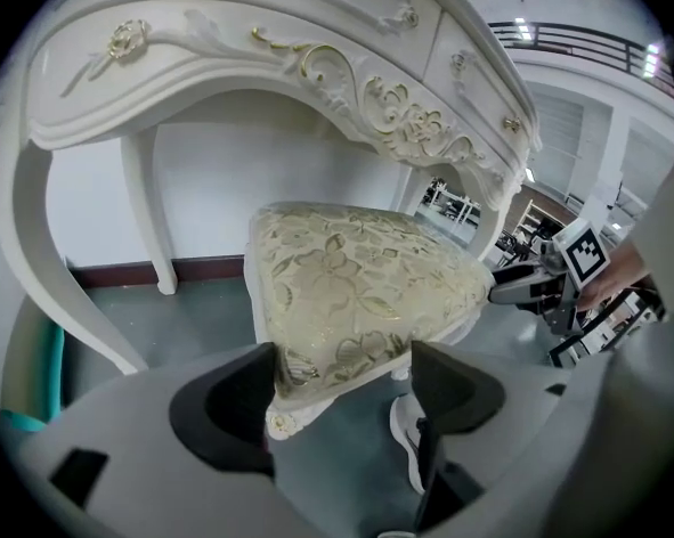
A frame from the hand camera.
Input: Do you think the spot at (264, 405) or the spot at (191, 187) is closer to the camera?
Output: spot at (264, 405)
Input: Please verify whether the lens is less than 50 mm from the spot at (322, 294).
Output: no
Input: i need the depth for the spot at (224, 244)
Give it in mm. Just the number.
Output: 565
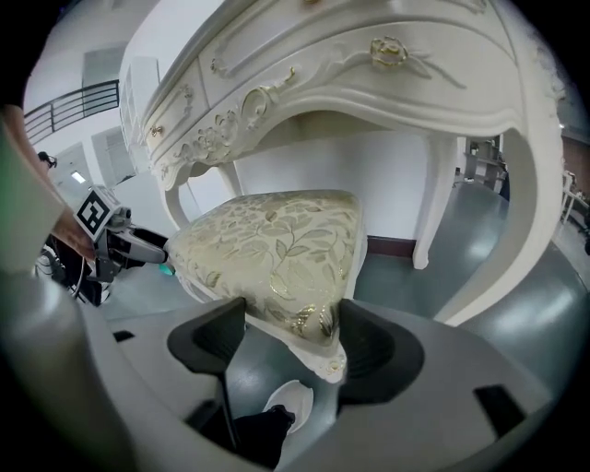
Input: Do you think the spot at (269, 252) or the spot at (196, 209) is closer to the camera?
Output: spot at (269, 252)
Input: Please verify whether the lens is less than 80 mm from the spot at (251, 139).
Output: no
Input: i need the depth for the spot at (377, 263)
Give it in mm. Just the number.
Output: 600
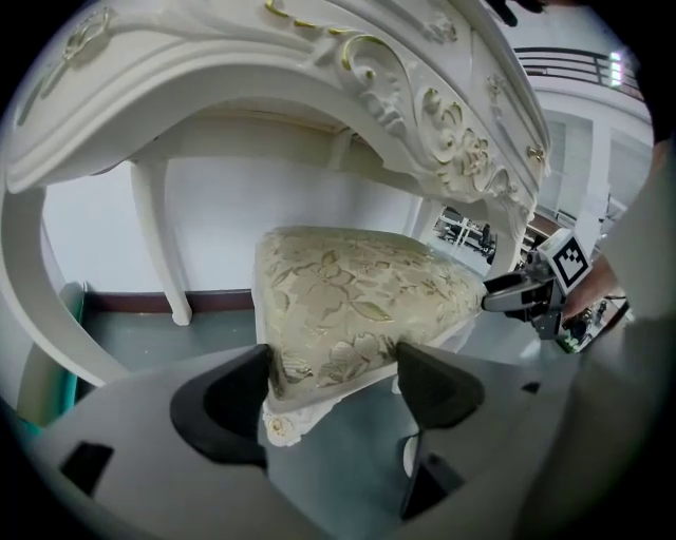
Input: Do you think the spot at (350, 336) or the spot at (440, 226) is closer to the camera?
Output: spot at (350, 336)
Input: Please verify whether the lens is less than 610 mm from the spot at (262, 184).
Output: yes
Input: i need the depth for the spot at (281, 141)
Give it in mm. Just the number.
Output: 348
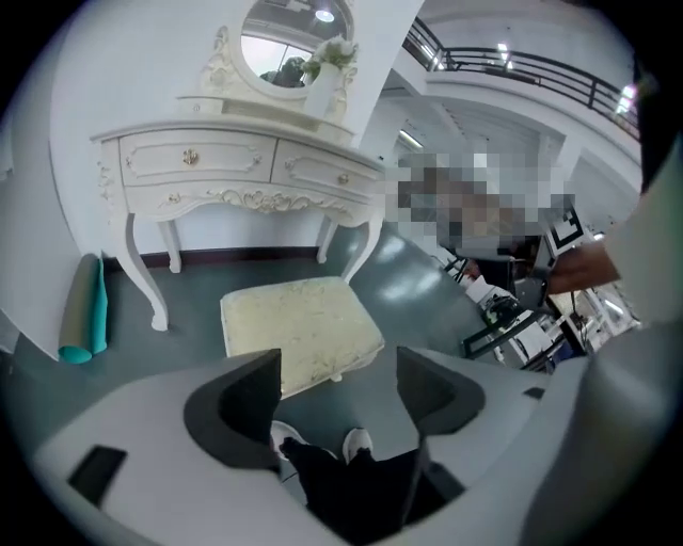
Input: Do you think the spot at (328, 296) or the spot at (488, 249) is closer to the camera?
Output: spot at (488, 249)
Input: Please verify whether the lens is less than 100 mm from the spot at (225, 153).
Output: no
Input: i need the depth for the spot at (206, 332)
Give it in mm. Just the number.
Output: 592
